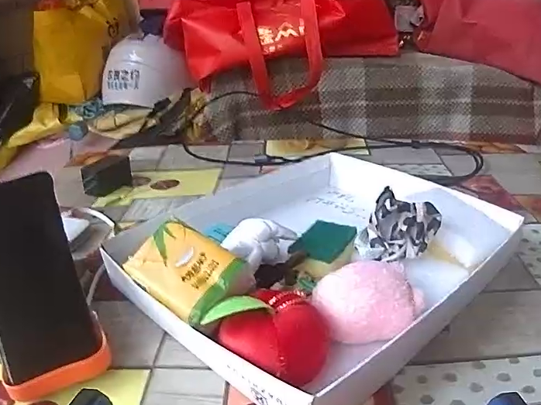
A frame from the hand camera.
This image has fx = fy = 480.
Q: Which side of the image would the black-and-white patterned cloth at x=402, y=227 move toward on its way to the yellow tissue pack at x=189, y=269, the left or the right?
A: left
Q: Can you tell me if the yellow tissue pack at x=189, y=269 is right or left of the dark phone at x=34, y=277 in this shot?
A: right
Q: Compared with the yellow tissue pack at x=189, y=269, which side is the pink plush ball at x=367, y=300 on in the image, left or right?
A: right
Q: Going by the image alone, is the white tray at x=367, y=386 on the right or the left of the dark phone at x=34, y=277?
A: right
